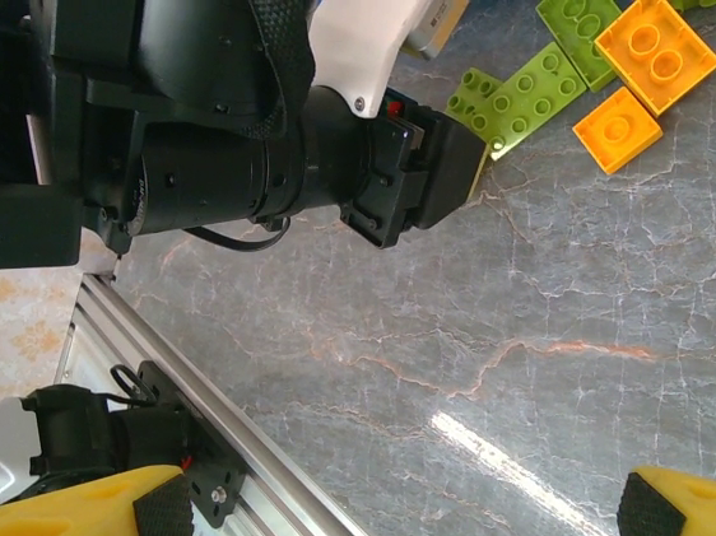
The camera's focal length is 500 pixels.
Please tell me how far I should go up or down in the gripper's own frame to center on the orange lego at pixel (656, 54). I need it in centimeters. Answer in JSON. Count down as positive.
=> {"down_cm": -7.6}
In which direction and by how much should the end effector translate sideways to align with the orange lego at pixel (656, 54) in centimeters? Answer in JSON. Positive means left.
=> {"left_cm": -11.9}
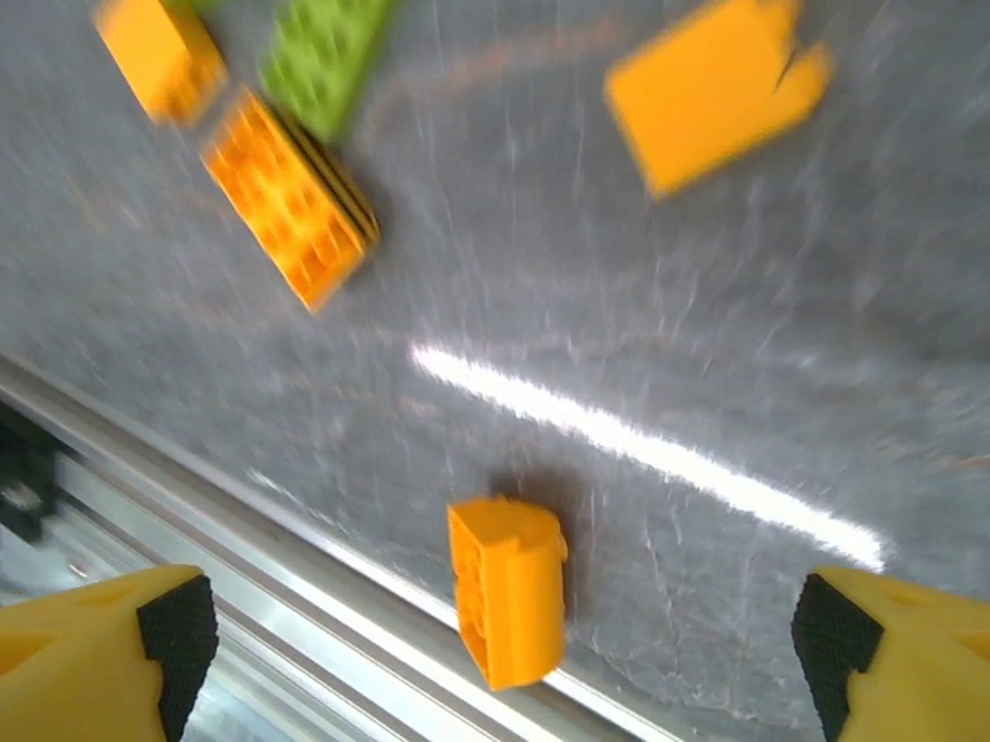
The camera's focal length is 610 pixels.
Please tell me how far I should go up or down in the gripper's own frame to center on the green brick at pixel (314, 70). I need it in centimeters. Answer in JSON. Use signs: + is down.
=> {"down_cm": -7.4}
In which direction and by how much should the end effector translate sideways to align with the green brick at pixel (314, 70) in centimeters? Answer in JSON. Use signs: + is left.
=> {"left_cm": 5.9}
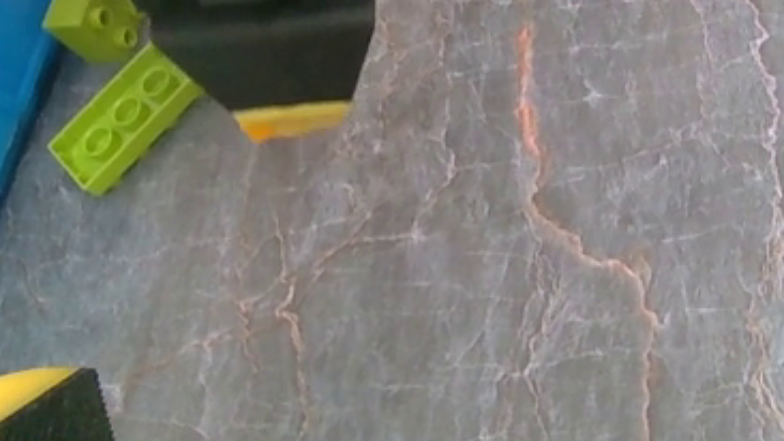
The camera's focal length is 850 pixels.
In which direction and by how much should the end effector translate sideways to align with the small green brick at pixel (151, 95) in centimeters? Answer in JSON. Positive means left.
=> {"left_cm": 14.6}
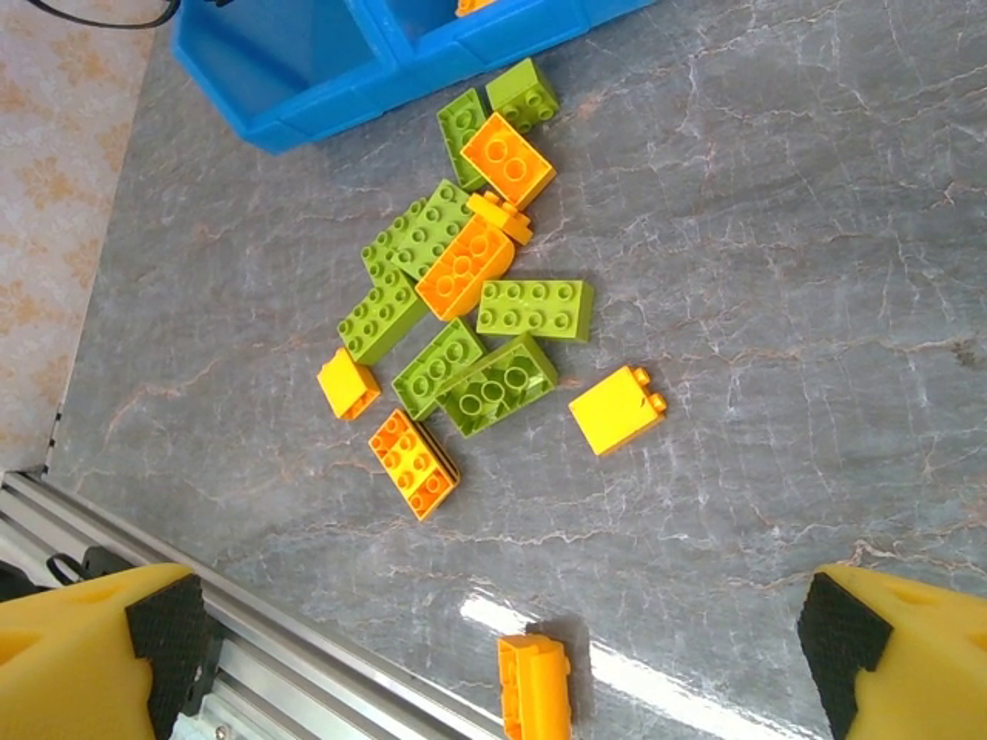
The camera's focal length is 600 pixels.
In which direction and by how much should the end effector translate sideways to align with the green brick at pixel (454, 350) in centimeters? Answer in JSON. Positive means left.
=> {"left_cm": 2.9}
